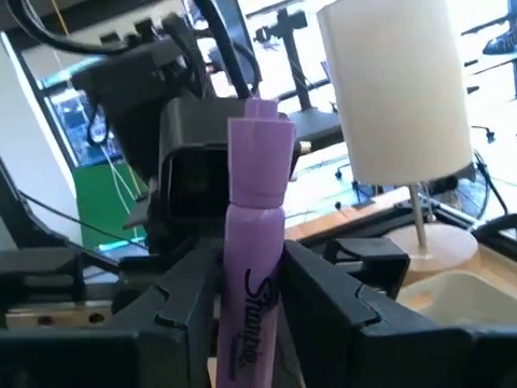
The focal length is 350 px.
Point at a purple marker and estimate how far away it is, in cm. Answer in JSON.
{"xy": [261, 134], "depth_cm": 8.5}
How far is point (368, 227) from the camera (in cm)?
68.1
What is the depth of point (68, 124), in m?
3.645
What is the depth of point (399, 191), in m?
0.789
